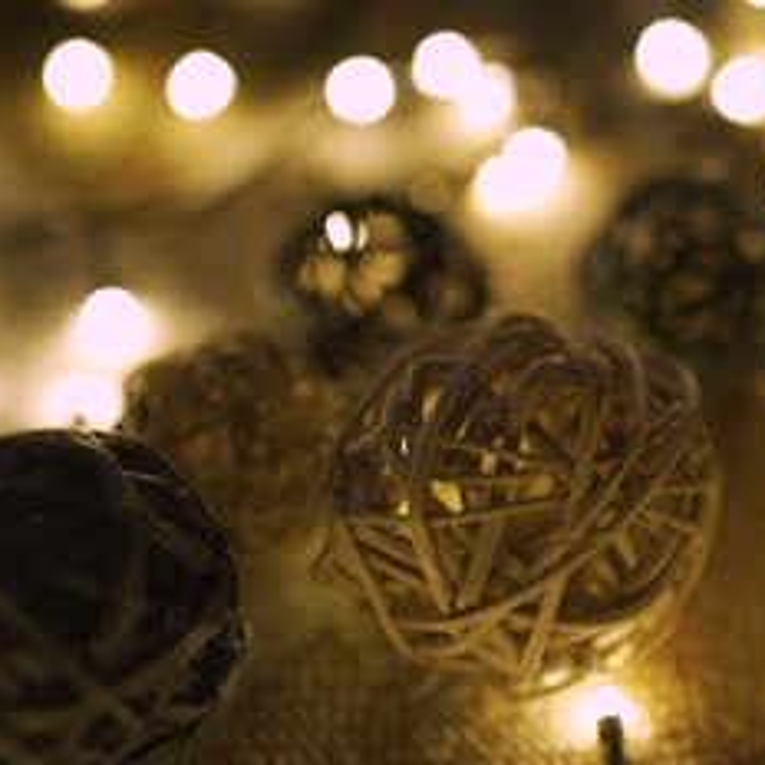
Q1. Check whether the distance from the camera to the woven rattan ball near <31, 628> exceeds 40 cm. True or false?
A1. false

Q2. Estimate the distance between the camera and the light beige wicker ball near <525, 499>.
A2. Looks like 22.9 cm.

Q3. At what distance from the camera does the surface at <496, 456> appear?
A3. 22.7 cm or so.

